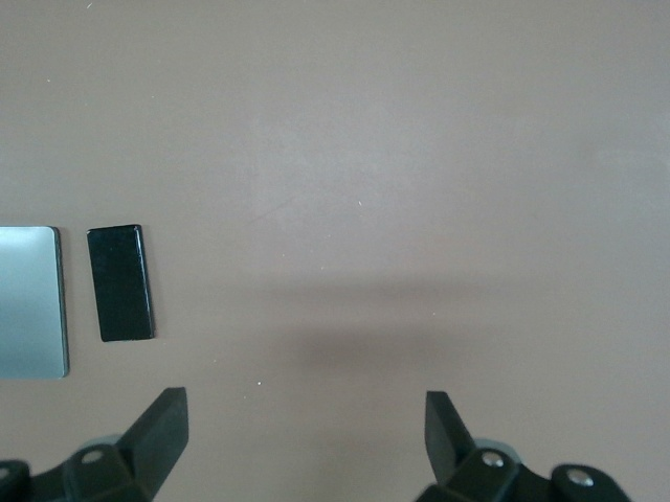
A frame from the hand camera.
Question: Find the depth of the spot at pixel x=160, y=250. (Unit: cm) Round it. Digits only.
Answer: 55

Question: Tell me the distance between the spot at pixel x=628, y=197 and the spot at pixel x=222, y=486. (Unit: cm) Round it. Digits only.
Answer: 69

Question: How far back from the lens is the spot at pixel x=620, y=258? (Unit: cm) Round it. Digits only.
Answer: 54

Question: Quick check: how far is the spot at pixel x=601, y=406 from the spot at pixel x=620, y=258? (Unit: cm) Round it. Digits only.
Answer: 21

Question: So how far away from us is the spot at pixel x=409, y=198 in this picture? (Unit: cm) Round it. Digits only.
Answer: 54

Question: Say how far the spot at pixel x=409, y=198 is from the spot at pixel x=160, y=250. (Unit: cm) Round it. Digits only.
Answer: 34

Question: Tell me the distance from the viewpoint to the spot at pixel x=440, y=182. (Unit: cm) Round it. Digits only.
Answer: 53

